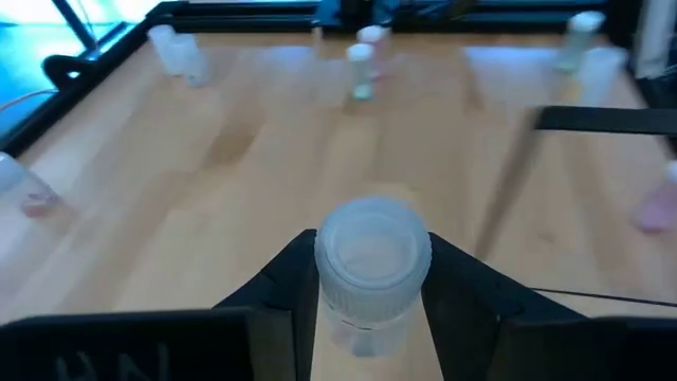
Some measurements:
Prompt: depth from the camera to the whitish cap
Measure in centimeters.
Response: Approximately 9.0 centimeters.

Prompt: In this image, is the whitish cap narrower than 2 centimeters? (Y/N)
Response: N

